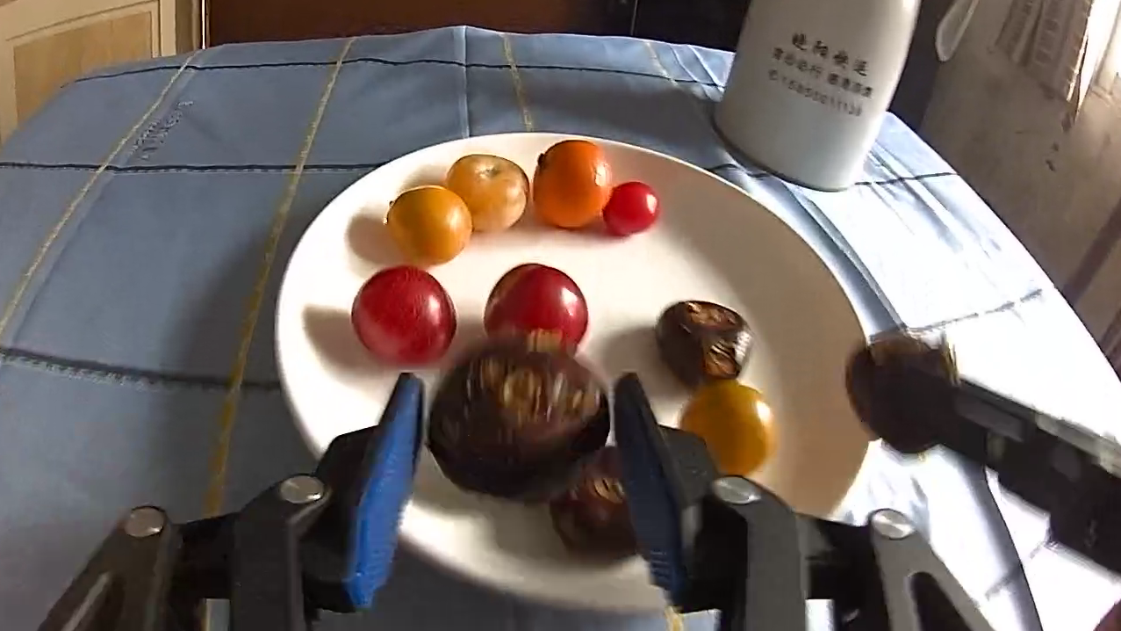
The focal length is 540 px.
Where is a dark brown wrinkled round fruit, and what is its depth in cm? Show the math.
Position in the image: (516, 412)
Opposite edges: (437, 393), (596, 450)
Span in the image = √((596 - 437)² + (450 - 393)²) = 169 px
Real span ≈ 3.7 cm
Distance from the camera = focal length · real span / span in the image = 540 · 3.7 / 169 = 11.8 cm
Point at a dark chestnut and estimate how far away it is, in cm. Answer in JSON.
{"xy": [590, 515], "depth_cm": 14.6}
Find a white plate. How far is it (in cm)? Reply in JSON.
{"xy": [716, 245], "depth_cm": 28.4}
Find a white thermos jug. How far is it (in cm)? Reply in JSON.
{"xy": [829, 27], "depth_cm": 31.1}
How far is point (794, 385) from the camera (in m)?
0.217
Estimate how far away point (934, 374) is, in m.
0.106
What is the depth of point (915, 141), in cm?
46.3
